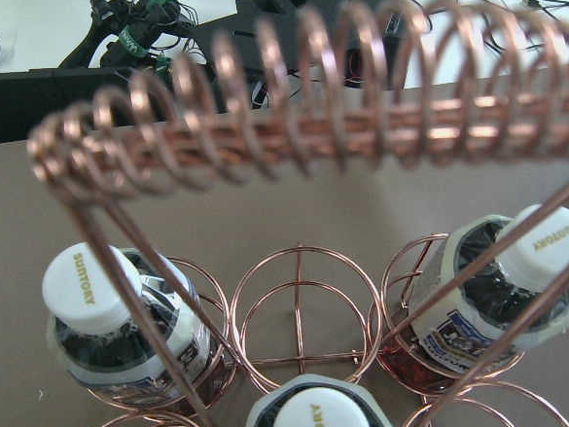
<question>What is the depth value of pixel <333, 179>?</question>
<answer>Looks like 17.4 inches.</answer>
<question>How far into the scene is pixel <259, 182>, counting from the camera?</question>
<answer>Approximately 17.4 inches.</answer>
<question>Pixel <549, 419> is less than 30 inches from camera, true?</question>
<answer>yes</answer>
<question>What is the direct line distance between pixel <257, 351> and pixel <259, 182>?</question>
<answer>Just about 6.4 inches.</answer>
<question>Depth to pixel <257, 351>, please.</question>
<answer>It's about 14.1 inches away.</answer>
